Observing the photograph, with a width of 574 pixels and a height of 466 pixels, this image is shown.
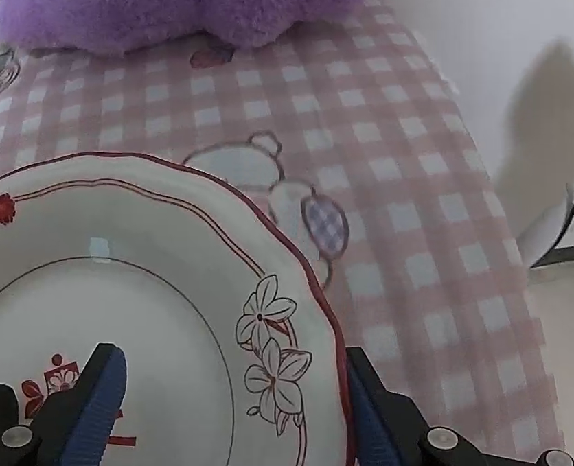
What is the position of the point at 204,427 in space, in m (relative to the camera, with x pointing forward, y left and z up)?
(0.119, 0.024, -0.060)

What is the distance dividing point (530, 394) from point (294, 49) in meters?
0.208

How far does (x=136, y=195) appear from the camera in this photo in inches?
5.32

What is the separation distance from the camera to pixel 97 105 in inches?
7.97

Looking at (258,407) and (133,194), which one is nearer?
(258,407)

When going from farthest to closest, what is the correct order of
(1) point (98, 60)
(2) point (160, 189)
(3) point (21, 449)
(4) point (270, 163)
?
(1) point (98, 60), (4) point (270, 163), (2) point (160, 189), (3) point (21, 449)

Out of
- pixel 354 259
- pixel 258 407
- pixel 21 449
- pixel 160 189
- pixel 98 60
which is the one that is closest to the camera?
pixel 21 449

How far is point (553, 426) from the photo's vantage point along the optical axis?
127 millimetres

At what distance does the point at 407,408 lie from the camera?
88 millimetres

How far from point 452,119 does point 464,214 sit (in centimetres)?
5.9

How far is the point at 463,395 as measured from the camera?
0.135 meters

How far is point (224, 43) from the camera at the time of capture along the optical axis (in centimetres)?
22.8

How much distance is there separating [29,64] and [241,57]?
0.472ft

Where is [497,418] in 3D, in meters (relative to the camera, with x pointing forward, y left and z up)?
(0.130, -0.079, -0.065)

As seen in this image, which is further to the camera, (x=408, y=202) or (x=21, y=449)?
(x=408, y=202)

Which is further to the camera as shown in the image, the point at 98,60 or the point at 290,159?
the point at 98,60

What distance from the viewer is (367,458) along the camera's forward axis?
0.087 metres

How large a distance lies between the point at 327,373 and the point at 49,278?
0.108m

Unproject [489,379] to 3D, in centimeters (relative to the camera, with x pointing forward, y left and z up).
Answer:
(13.7, -7.6, -5.3)

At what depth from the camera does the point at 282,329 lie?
113 millimetres

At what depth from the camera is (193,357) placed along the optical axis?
0.425 feet

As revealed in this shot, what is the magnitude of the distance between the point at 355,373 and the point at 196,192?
0.073 meters

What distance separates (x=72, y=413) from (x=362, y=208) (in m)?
0.132
